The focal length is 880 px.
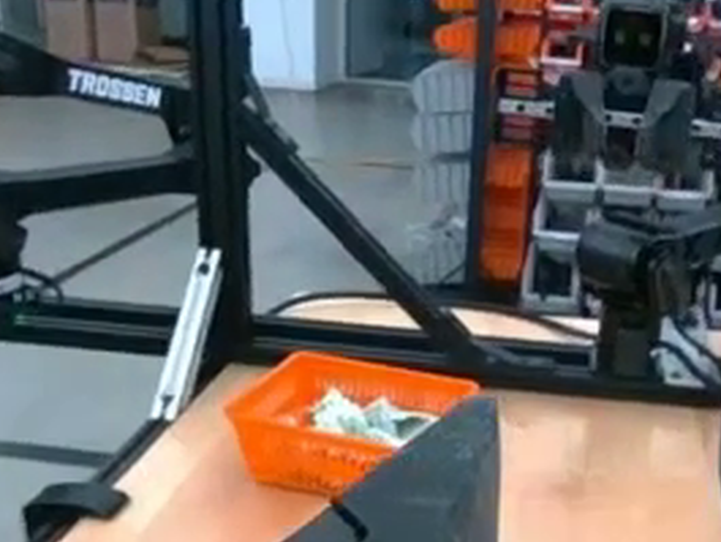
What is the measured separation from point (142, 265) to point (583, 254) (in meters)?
2.88

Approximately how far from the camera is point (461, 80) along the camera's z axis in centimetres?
272.5

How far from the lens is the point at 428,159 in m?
2.84

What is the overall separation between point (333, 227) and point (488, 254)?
80.85 inches

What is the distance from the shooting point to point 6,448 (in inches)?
92.35

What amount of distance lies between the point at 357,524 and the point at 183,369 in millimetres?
697

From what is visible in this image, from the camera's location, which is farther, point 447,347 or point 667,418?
point 447,347

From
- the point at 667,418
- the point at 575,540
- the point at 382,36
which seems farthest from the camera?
the point at 382,36

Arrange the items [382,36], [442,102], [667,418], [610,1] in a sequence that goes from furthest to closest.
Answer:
[382,36] > [442,102] > [667,418] > [610,1]

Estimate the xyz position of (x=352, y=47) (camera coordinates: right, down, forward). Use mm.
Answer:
(-27, -1391, 5602)

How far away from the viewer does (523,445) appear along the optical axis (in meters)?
0.68

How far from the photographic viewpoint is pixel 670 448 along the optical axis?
2.187 feet

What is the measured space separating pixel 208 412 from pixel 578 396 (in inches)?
12.24

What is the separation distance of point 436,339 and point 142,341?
0.27 m

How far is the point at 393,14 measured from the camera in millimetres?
5466

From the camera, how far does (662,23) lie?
23.15 inches

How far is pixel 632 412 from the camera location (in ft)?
2.38

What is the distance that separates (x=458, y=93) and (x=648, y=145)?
224.4cm

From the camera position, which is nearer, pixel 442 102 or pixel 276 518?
pixel 276 518

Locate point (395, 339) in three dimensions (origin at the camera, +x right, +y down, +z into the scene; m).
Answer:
(0.036, 0.063, 0.823)

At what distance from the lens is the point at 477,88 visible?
2692mm

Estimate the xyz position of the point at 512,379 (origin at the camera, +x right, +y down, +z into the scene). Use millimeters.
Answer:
(136, 96, 767)

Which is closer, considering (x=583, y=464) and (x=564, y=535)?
(x=564, y=535)
